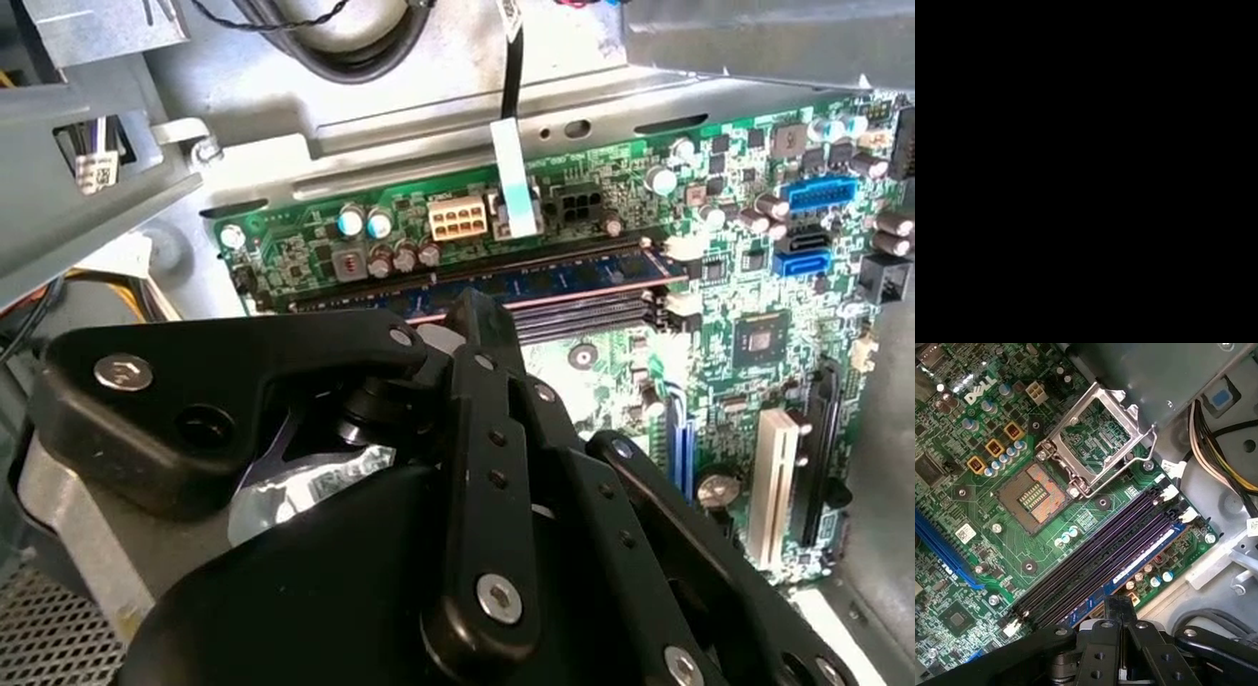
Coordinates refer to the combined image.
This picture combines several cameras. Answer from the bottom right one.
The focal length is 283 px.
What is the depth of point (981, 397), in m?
0.206
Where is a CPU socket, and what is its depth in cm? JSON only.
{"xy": [1035, 496], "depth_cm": 21.2}
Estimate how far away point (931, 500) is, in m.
0.214
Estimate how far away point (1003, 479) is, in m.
0.212
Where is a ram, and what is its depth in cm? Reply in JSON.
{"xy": [1144, 558], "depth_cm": 18.6}
